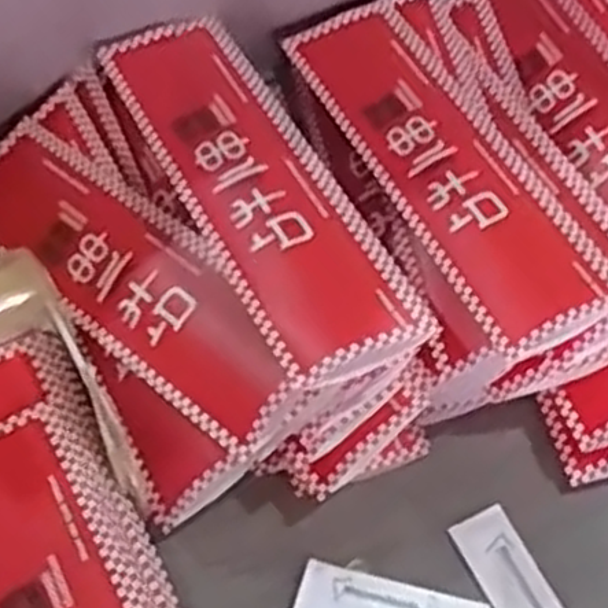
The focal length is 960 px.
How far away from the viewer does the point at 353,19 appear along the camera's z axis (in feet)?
2.065

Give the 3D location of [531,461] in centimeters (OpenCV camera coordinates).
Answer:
(12.1, 8.4, 49.8)

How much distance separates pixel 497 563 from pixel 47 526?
218 millimetres

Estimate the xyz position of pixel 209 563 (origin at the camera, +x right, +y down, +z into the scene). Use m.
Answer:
(-0.047, 0.131, 0.485)

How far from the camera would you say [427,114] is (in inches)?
22.02

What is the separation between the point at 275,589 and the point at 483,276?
7.44 inches

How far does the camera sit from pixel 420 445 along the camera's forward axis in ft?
1.650

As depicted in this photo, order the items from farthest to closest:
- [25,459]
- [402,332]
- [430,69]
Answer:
[430,69] → [25,459] → [402,332]

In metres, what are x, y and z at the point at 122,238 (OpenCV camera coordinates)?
(-0.097, -0.035, 0.536)

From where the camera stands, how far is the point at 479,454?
1.646 ft

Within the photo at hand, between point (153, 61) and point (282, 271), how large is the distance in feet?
0.627

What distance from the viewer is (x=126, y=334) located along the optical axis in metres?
0.513

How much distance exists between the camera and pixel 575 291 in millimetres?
464

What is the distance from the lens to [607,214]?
0.502 metres

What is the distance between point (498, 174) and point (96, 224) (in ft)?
0.736

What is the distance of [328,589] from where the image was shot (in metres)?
0.463

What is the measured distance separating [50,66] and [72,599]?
32.5 centimetres

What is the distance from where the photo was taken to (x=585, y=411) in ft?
1.581

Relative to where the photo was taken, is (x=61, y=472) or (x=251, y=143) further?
(x=251, y=143)

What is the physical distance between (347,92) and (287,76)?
73 millimetres

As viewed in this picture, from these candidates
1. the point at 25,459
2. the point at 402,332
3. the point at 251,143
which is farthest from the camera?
the point at 251,143

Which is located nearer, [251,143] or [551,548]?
[551,548]

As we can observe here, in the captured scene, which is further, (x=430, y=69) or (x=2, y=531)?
(x=430, y=69)
